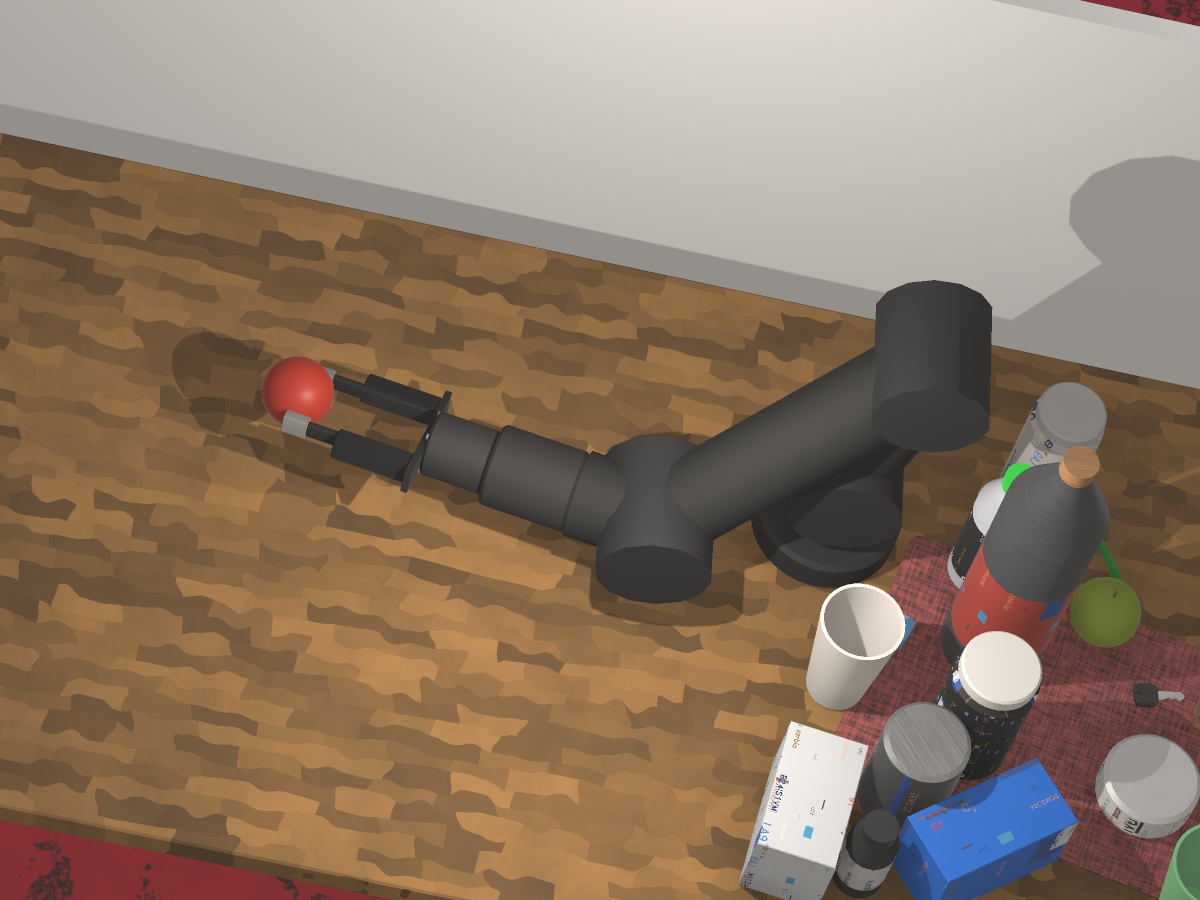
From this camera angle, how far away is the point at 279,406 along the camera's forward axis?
13.077 ft

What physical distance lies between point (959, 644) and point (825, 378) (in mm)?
289

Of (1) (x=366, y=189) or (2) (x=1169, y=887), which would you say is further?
(1) (x=366, y=189)

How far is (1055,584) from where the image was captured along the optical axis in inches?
154.64

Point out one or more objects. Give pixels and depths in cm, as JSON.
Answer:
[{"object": "cup", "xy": [852, 644], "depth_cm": 404.8}, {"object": "can", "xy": [1147, 786], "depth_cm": 402.0}]

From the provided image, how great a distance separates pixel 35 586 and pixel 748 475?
0.603 metres

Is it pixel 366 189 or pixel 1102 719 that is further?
pixel 366 189

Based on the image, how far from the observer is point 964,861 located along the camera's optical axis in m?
3.908

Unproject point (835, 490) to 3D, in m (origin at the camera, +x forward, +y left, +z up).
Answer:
(3.987, -0.197, -0.034)

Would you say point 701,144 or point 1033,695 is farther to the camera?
point 701,144

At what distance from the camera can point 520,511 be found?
3978 mm

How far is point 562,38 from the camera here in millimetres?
4126

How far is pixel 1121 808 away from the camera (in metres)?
4.009

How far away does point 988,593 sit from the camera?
3.975 m

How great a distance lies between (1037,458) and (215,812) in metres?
0.772

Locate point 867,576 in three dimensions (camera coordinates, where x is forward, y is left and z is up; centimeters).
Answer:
(411.2, -23.0, -10.9)

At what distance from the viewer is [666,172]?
427.3 cm

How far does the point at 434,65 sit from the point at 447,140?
111mm
